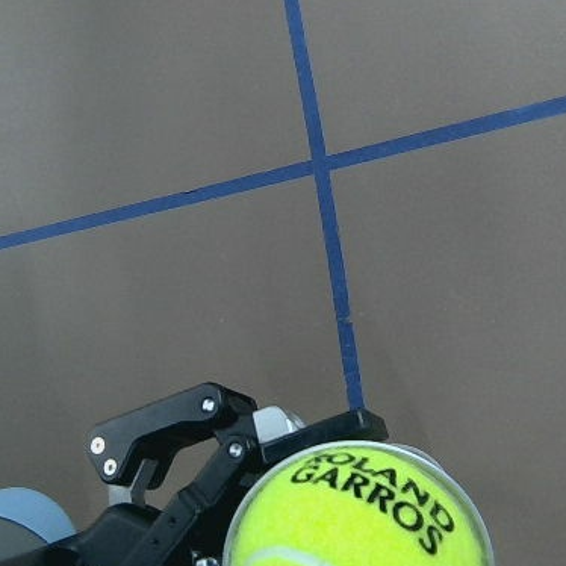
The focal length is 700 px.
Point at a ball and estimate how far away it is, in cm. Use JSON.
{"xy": [359, 550], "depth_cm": 17.0}
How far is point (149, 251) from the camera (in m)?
0.499
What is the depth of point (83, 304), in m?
0.515
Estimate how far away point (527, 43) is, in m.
0.416
